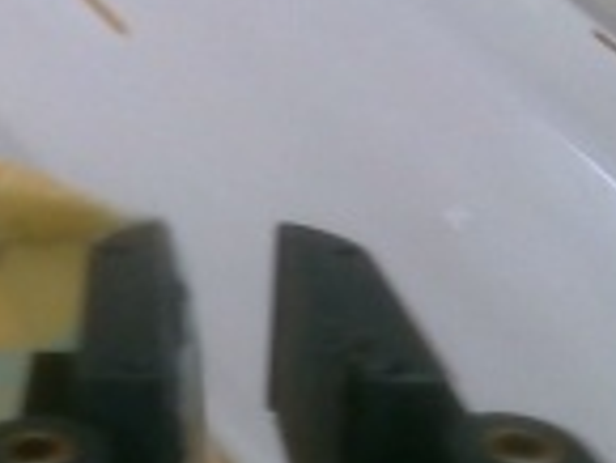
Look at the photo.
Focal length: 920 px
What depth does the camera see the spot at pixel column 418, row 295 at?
~243 mm.

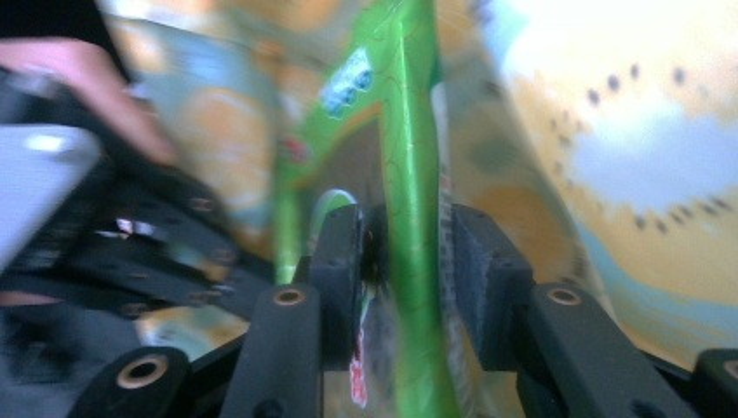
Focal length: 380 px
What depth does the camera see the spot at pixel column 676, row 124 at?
~129 mm.

